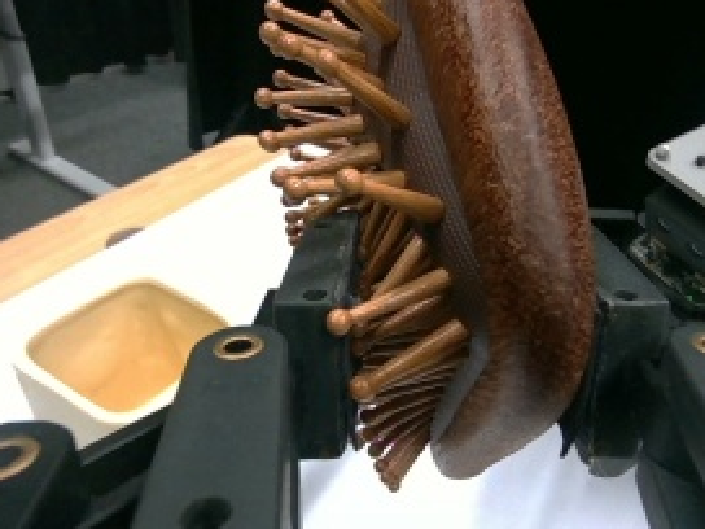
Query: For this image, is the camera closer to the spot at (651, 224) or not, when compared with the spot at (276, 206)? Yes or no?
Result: Yes.
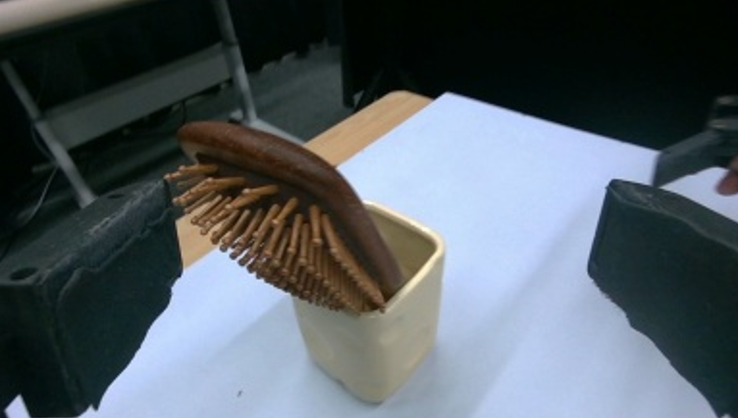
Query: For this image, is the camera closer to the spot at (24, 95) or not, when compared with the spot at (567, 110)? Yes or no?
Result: No.
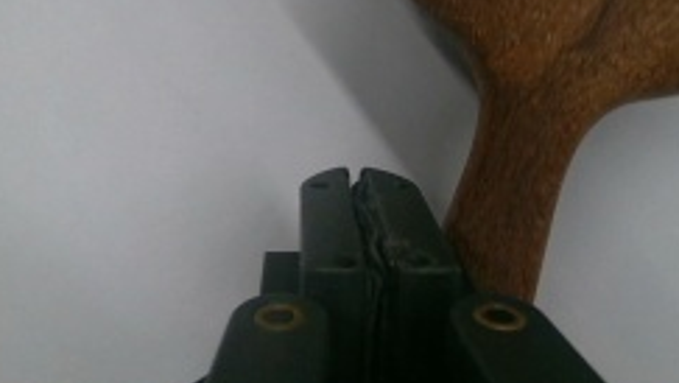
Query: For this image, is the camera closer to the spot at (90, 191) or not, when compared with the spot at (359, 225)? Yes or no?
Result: No.
